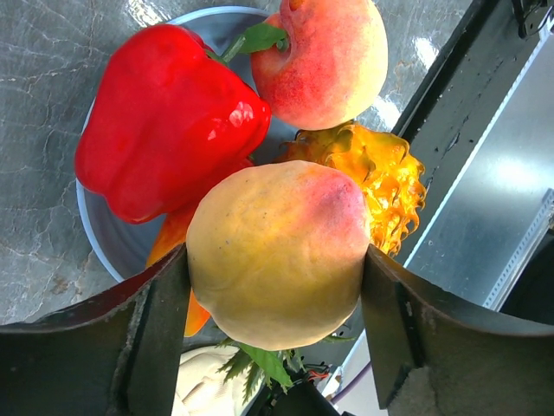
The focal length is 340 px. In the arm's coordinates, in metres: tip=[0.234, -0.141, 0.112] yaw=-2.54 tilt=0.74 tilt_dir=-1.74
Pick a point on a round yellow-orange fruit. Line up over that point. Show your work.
Round yellow-orange fruit: pixel (278, 236)
Spot straight below the gripper: (278, 251)
Error right in the picture ≈ -0.014 m
Error up in the picture ≈ 0.020 m
Picture right, in the arm's axes = (cos(yaw), sin(yaw)) = (cos(-2.54), sin(-2.54)) = (-0.824, -0.566)
Picture up, in the arm's axes = (-sin(yaw), cos(yaw)) = (0.566, -0.824)
Move = error right · picture right + error up · picture up = -0.014 · (-0.824, -0.566) + 0.020 · (0.566, -0.824) = (0.023, -0.009) m
Target = tip + move = (0.234, -0.141) + (0.023, -0.009) = (0.257, -0.150) m
Distance to move = √(0.023² + (-0.009)²) = 0.025 m
Lined up before the move (within 0.02 m)? 0.025 ≥ 0.02, so no
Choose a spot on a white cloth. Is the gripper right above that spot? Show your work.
White cloth: pixel (202, 394)
Spot straight below the gripper: (278, 251)
Error right in the picture ≈ -0.017 m
Error up in the picture ≈ -0.168 m
Picture right, in the arm's axes = (cos(yaw), sin(yaw)) = (cos(-2.54), sin(-2.54)) = (-0.824, -0.566)
Picture up, in the arm's axes = (-sin(yaw), cos(yaw)) = (0.566, -0.824)
Move = error right · picture right + error up · picture up = -0.017 · (-0.824, -0.566) + (-0.168) · (0.566, -0.824) = (-0.081, 0.148) m
Target = tip + move = (0.234, -0.141) + (-0.081, 0.148) = (0.153, 0.007) m
Distance to move = √((-0.081)² + 0.148²) = 0.169 m
Lined up (within 0.02 m)? 0.169 ≥ 0.02, so no
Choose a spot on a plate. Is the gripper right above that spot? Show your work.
Plate: pixel (122, 244)
Spot straight below the gripper: (278, 251)
Error right in the picture ≈ -0.053 m
Error up in the picture ≈ -0.018 m, after correcting for the viewing angle (in raw pixels, the point is above the landing spot)
Picture right, in the arm's axes = (cos(yaw), sin(yaw)) = (cos(-2.54), sin(-2.54)) = (-0.824, -0.566)
Picture up, in the arm's axes = (-sin(yaw), cos(yaw)) = (0.566, -0.824)
Move = error right · picture right + error up · picture up = -0.053 · (-0.824, -0.566) + (-0.018) · (0.566, -0.824) = (0.033, 0.045) m
Target = tip + move = (0.234, -0.141) + (0.033, 0.045) = (0.267, -0.096) m
Distance to move = √(0.033² + 0.045²) = 0.056 m
Lined up (within 0.02 m)? 0.056 ≥ 0.02, so no
